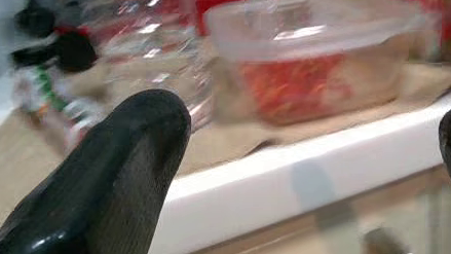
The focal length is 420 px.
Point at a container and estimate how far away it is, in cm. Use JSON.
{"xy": [320, 53], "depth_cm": 22.1}
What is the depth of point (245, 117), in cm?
26.9
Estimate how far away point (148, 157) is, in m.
0.078
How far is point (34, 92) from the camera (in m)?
0.304
